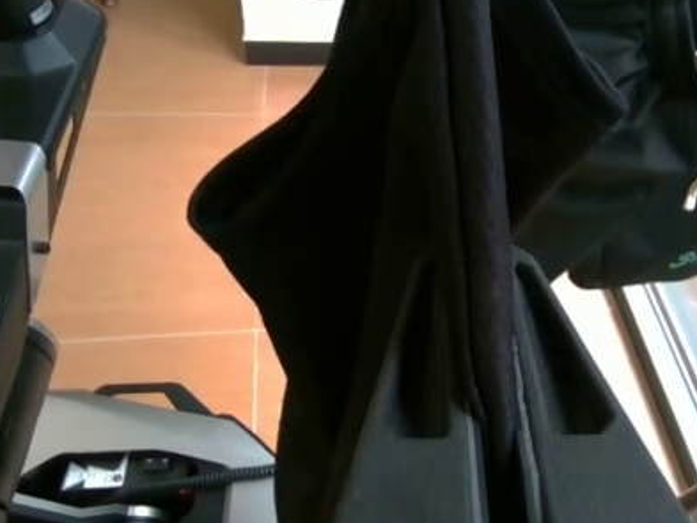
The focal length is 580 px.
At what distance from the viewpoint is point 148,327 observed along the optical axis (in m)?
1.397

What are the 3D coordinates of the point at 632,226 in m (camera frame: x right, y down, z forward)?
(0.349, -0.045, 0.670)

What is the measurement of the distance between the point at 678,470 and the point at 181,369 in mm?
1125

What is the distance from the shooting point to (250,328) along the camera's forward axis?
1382 millimetres

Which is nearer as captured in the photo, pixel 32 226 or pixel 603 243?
pixel 32 226

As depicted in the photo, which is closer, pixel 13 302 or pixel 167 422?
pixel 13 302

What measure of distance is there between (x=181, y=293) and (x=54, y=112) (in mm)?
956

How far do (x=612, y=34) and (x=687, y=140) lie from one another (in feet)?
0.433

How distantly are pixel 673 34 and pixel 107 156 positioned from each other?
1606 millimetres

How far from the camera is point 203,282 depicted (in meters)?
1.471

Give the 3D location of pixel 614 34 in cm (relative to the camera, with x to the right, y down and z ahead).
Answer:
(23.6, -20.3, 48.8)

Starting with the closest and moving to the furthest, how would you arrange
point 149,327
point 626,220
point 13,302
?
point 13,302, point 626,220, point 149,327

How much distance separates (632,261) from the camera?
28.96 inches

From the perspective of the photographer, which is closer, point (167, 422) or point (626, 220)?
point (626, 220)

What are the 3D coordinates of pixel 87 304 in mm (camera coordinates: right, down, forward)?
(-614, 104, 1444)

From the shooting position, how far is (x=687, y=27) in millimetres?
459

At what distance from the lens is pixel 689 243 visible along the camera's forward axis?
708 mm

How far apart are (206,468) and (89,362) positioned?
0.523m

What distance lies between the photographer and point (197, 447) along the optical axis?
0.990 meters

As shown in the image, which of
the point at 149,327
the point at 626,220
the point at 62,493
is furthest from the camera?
the point at 149,327

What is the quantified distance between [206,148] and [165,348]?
0.667m

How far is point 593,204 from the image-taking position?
60.5cm

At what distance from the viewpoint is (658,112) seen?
0.510 metres
